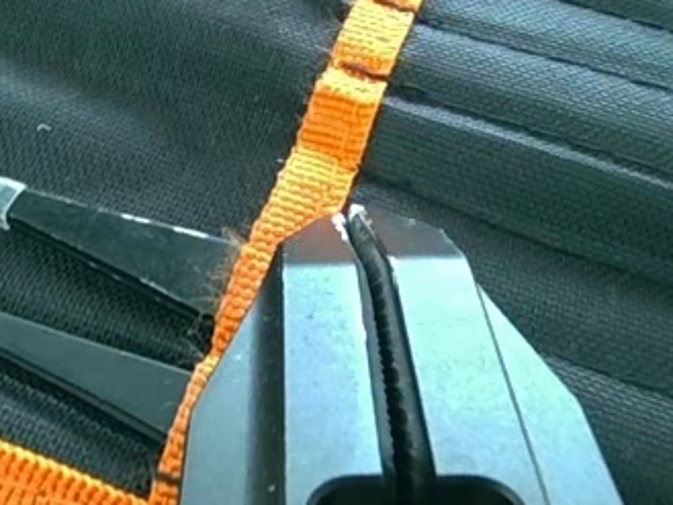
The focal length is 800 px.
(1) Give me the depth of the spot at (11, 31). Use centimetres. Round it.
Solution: Approx. 12 cm.
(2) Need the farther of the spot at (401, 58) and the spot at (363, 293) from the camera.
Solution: The spot at (401, 58).
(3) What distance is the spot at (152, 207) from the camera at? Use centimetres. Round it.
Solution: Approx. 11 cm.
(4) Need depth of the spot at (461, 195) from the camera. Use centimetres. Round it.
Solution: Approx. 11 cm.
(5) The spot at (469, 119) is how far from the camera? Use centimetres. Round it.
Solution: Approx. 11 cm.
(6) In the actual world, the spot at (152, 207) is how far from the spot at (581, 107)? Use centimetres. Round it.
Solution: Approx. 6 cm.
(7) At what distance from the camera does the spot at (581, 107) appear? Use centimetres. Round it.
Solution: Approx. 11 cm.
